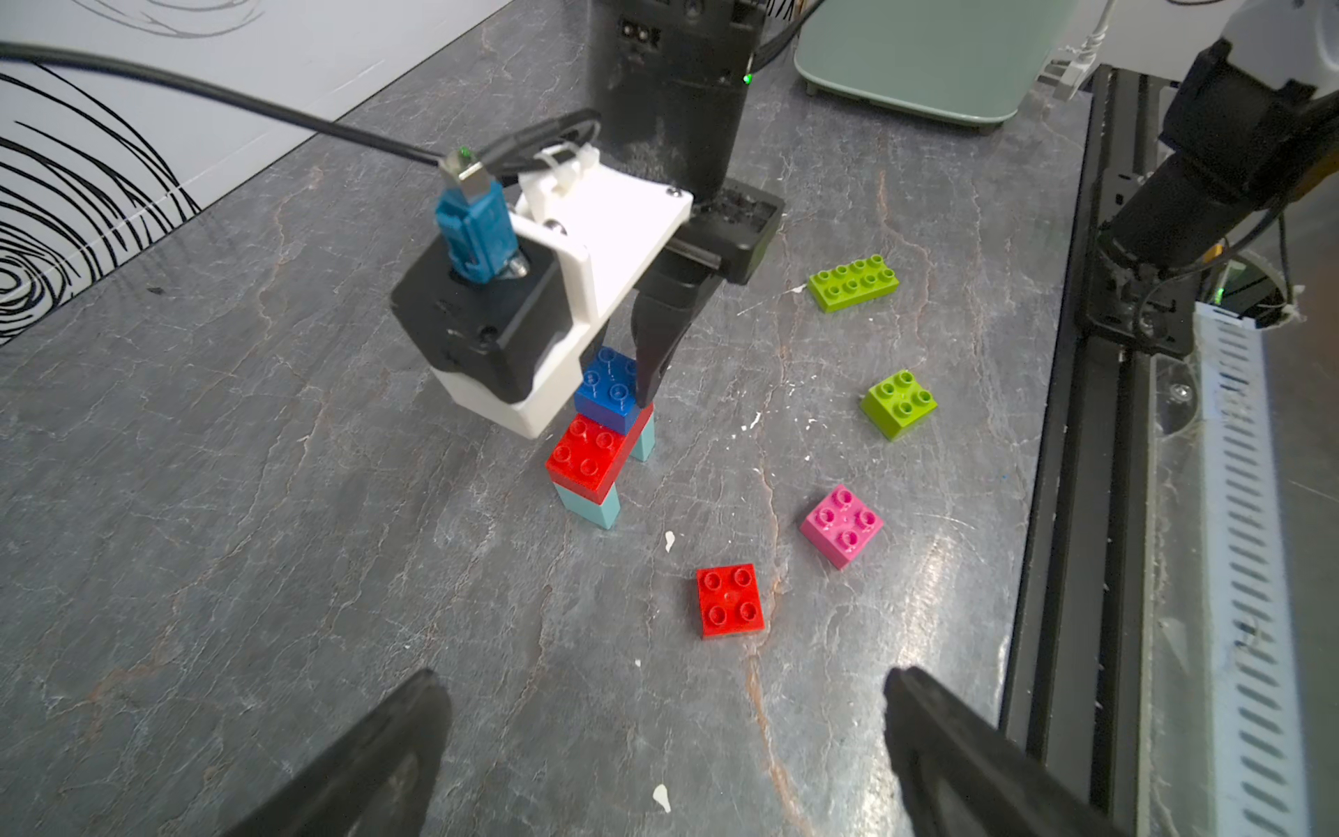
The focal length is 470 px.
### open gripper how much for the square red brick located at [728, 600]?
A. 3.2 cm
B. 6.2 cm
A

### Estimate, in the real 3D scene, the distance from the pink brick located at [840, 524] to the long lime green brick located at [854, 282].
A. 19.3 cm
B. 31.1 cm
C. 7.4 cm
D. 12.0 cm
A

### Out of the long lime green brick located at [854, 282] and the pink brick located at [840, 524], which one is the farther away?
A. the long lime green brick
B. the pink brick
A

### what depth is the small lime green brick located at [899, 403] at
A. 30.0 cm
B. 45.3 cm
A

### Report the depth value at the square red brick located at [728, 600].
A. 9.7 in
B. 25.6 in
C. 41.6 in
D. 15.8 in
A

